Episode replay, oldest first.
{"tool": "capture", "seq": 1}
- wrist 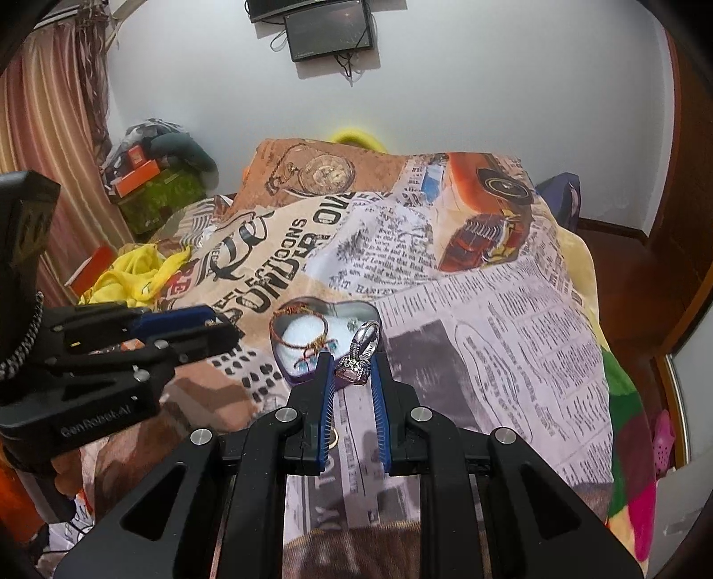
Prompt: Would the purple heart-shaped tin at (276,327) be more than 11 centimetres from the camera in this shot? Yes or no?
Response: Yes

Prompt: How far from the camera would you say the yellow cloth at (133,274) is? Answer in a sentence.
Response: The depth is 51.2 centimetres.

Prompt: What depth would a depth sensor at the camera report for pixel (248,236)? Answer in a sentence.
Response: It's about 39.7 centimetres away.

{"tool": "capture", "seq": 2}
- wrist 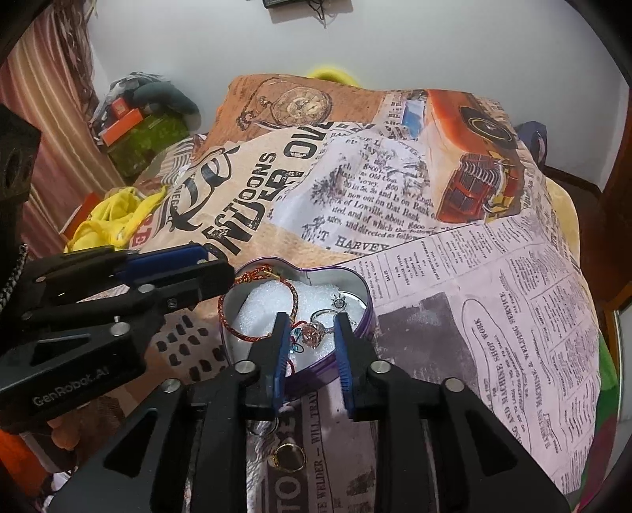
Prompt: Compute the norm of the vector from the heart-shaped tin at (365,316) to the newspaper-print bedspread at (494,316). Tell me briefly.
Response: About 10.0 centimetres, straight-line.

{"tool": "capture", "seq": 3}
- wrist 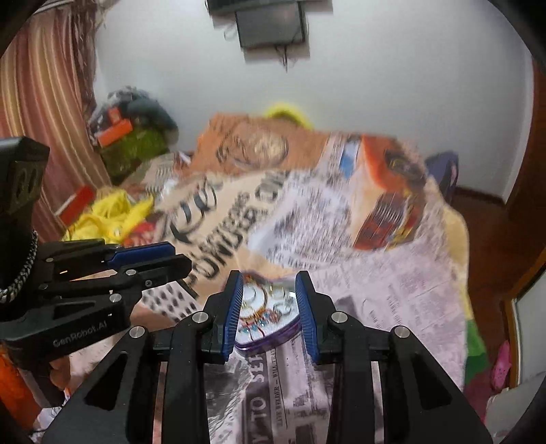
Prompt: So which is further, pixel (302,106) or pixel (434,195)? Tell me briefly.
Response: Probably pixel (302,106).

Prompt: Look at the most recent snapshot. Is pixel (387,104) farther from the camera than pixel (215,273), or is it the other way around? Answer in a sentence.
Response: That would be pixel (387,104).

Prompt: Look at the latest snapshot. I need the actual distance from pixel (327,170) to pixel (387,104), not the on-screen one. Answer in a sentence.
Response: I'd say 95.6 centimetres.

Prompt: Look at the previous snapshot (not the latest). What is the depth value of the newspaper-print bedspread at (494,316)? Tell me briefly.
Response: 13.4 centimetres.

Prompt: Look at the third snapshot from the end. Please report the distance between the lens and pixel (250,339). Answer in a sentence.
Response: That's 26.2 centimetres.

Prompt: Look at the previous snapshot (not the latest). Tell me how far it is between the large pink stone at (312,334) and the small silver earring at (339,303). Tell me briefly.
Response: About 2.7 centimetres, straight-line.

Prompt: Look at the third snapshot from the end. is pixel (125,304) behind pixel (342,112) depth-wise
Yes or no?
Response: No

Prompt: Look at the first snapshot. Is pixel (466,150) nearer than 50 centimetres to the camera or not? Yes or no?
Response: No

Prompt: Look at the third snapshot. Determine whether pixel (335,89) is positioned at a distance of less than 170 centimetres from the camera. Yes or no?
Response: Yes

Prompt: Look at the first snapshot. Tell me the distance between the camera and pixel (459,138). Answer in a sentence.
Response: I'd estimate 113.1 centimetres.

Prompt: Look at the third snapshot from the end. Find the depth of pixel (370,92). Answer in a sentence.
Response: The camera is 106.6 centimetres from pixel (370,92).

